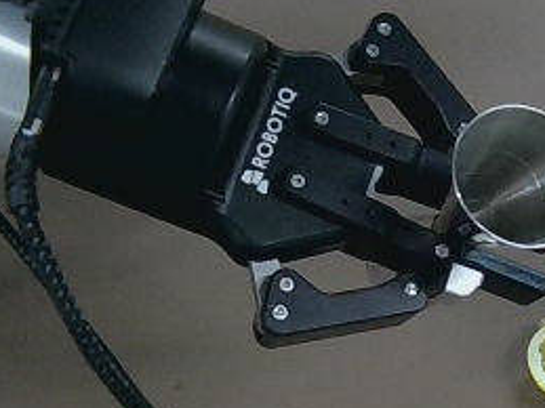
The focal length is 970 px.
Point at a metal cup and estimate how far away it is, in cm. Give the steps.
Location: (525, 175)
Edges: (520, 106), (520, 249)
Span in pixels = 249 - 106 = 143 px
True span ≈ 5.4 cm
Depth = focal length × true span / span in pixels = 970 × 5.4 / 143 = 36.6 cm
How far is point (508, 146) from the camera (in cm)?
37.0
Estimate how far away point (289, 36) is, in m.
0.758
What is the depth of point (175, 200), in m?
0.344
